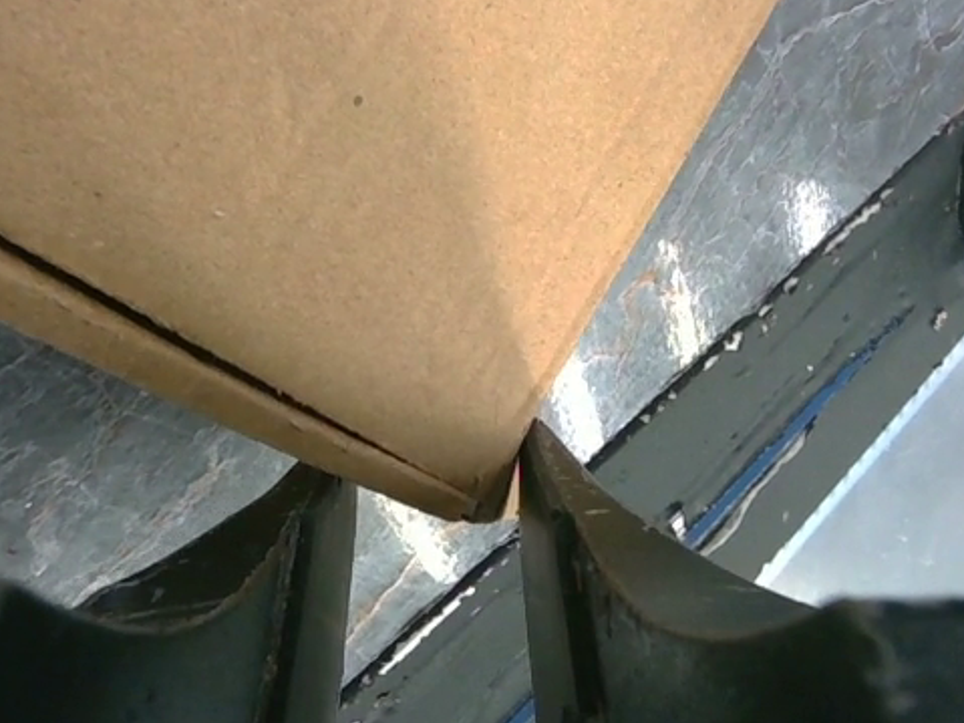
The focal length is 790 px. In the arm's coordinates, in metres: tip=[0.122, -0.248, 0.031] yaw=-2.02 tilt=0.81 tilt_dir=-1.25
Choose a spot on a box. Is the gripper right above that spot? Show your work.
Box: pixel (306, 139)
Where the gripper would land: (365, 398)
Offset right in the image ≈ -0.038 m
Offset up in the image ≈ 0.060 m
Image right, in the arm's axes = (cos(yaw), sin(yaw)) = (cos(-2.02), sin(-2.02)) = (-0.434, -0.901)
Image up, in the arm's axes = (-sin(yaw), cos(yaw)) = (0.901, -0.434)
Move = offset right * image right + offset up * image up = -0.038 * (-0.434, -0.901) + 0.060 * (0.901, -0.434) = (0.071, 0.008) m
Goal = tip + move = (0.122, -0.248) + (0.071, 0.008) = (0.193, -0.240) m
Distance to move = sqrt(0.071^2 + 0.008^2) = 0.071 m
Lined up (within 0.02 m)? 0.071 >= 0.02, so no
